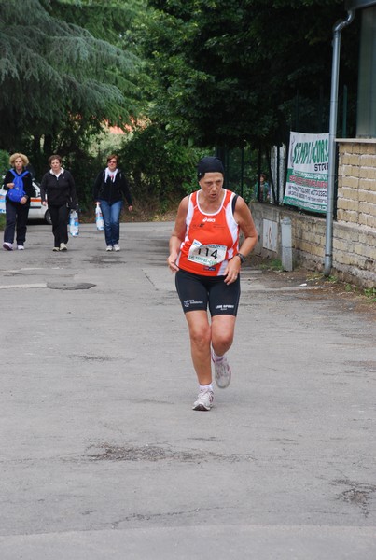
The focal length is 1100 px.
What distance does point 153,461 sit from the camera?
6117 mm

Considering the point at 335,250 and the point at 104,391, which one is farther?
the point at 335,250

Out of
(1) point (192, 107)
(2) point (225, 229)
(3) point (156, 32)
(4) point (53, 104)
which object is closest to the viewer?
(2) point (225, 229)

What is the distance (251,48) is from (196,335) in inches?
460

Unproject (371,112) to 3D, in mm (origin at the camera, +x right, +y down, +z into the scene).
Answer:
(2494, -2273, 14945)

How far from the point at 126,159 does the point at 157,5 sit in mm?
19511

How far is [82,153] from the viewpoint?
42.3 meters

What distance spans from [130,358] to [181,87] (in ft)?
32.9

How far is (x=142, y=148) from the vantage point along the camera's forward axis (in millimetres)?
41719

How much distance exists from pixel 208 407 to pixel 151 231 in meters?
23.1

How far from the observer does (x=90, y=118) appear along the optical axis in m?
39.8

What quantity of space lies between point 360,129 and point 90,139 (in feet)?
93.0

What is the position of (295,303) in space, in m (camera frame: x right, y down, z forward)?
(1.34, 0.30, 13.77)

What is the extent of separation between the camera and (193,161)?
42.2 metres

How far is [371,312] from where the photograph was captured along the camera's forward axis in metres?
12.8

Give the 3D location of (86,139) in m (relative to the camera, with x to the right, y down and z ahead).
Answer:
(-3.93, -5.42, 42.53)

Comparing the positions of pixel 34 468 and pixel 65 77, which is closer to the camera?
pixel 34 468

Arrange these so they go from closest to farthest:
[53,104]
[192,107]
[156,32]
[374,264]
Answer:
1. [374,264]
2. [192,107]
3. [156,32]
4. [53,104]

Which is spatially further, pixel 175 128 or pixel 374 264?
pixel 175 128

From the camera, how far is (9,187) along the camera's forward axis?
2056cm

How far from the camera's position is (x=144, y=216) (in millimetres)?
41406

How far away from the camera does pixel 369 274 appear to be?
14180 millimetres

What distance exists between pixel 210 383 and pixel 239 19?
454 inches
